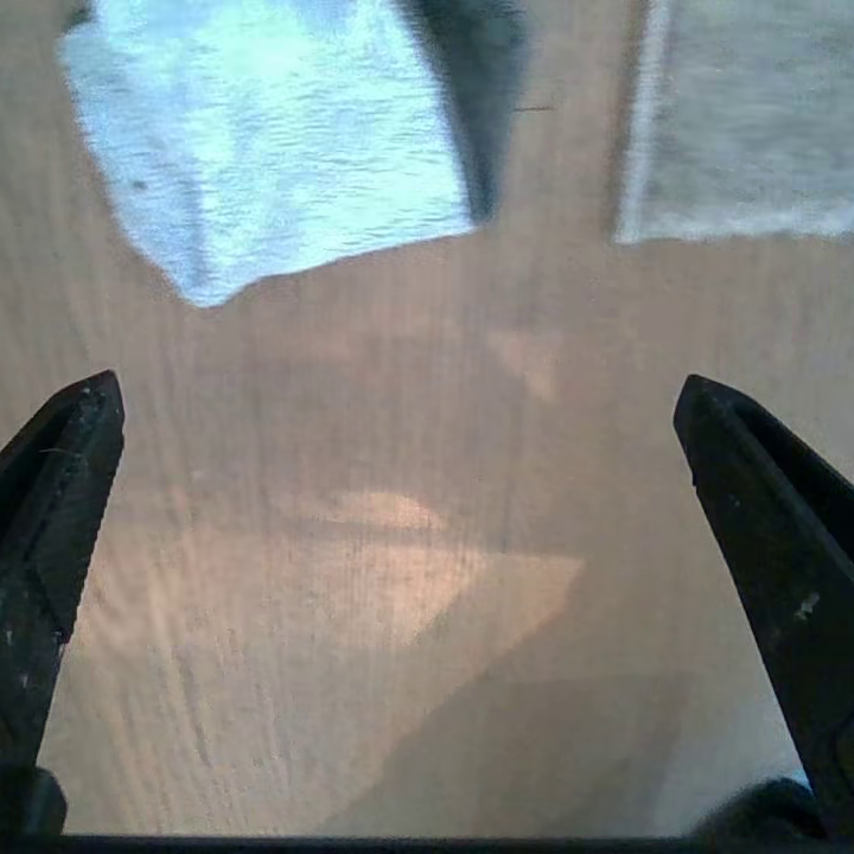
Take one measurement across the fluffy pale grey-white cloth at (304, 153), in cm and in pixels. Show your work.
Physical size ≈ 15.1 cm
Edge pixels: (93, 153), (501, 153)
Apparent size = 501 - 93 = 408 px
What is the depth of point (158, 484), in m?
0.371
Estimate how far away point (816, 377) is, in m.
0.364
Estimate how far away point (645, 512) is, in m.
0.401
